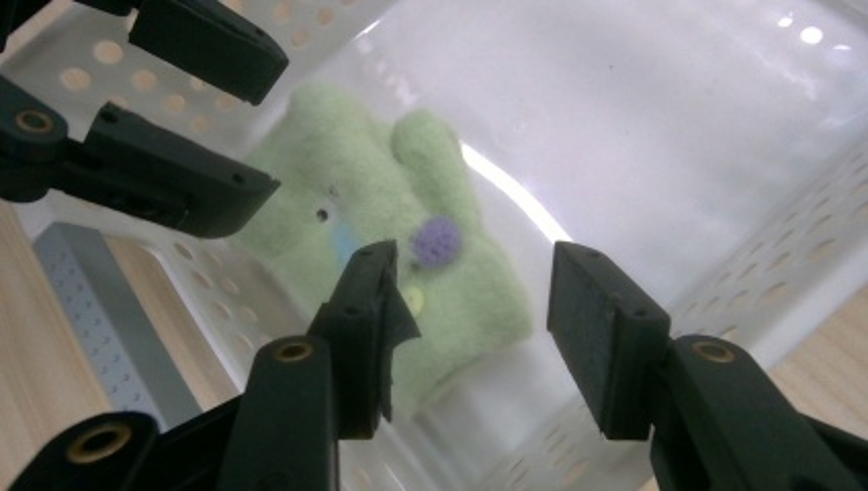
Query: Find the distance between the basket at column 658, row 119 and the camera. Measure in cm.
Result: ~18.5 centimeters
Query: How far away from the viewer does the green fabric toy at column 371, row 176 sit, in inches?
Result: ~5.4 inches
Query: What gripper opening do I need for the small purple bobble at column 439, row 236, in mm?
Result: ~15 millimeters
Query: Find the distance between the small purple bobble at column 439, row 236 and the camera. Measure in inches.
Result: ~5.5 inches
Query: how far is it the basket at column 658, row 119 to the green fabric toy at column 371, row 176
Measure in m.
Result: ~0.127 meters
